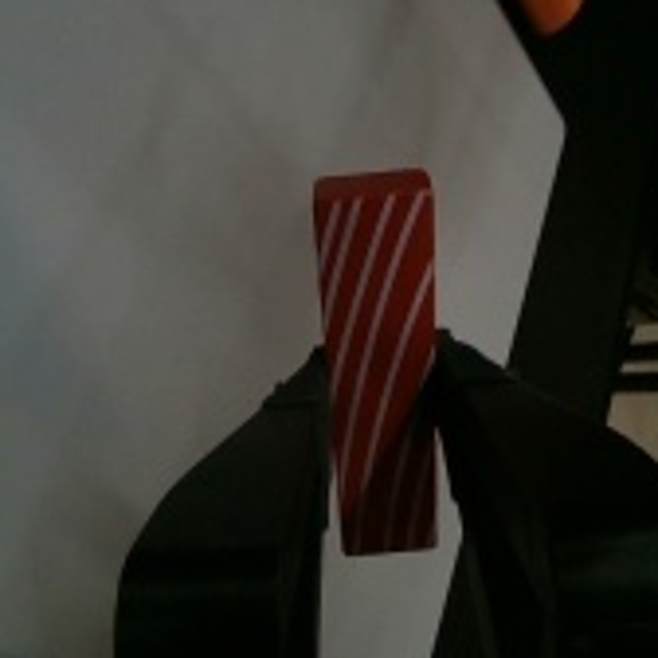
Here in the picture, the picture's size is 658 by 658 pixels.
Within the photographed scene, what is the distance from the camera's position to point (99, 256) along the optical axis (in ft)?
0.666

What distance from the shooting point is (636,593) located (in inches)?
2.80

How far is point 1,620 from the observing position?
0.182 meters

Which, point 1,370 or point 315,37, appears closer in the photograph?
point 1,370

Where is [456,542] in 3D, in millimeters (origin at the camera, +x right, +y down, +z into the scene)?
(62, 77, 297)

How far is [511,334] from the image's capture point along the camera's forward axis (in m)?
0.331

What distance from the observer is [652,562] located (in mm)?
71

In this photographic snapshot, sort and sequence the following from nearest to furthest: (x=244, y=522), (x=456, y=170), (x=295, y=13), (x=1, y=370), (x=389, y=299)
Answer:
(x=244, y=522) → (x=389, y=299) → (x=1, y=370) → (x=295, y=13) → (x=456, y=170)

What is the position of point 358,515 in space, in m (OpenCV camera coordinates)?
(0.007, 0.032, 0.144)

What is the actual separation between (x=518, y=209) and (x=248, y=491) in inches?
11.36

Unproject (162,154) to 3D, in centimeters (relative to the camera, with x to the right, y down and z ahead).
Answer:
(-5.9, -4.7, 21.7)

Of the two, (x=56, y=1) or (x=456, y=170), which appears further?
(x=456, y=170)

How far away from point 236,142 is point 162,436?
8.7cm

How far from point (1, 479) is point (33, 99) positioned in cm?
8.8

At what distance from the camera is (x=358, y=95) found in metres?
0.274

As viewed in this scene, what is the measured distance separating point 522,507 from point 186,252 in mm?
164

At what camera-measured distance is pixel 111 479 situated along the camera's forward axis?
0.664 feet

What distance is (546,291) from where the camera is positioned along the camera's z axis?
13.90 inches

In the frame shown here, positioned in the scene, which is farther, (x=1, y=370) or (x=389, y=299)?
(x=1, y=370)

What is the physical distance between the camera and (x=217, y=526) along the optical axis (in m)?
0.081

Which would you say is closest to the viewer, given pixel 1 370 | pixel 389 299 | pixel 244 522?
pixel 244 522

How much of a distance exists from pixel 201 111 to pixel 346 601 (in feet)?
0.517

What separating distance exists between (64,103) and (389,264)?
0.426 feet
